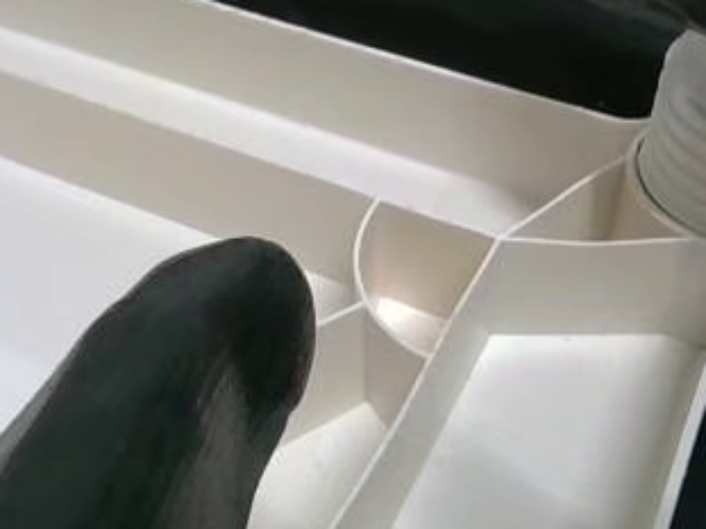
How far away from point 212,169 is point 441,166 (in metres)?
0.069

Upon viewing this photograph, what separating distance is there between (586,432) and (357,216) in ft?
0.251

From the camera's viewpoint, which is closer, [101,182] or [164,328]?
[164,328]

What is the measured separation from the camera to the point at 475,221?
10.31 inches

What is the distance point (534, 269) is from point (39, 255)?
0.430ft

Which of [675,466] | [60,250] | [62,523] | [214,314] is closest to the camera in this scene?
[62,523]

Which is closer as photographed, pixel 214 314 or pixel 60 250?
pixel 214 314

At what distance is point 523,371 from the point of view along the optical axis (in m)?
0.218

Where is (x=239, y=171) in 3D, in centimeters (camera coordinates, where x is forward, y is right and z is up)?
(24.4, -2.9, 2.4)

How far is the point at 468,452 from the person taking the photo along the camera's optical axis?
0.205 metres

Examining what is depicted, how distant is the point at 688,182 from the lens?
205mm

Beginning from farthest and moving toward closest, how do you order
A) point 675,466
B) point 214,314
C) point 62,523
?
point 675,466 > point 214,314 > point 62,523

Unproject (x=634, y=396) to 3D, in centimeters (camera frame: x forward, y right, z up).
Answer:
(21.1, 6.5, -3.1)

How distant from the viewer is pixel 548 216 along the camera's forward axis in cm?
22.6

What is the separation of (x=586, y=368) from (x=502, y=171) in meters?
0.072

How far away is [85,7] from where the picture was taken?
307 mm

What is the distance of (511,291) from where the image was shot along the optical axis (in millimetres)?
217

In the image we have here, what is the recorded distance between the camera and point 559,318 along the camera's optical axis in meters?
0.222

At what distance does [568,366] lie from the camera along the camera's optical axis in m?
0.218

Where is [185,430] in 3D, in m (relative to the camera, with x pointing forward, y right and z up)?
(0.068, -0.012, -0.012)

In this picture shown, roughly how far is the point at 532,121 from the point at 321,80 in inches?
2.63

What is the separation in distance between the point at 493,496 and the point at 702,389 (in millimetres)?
51
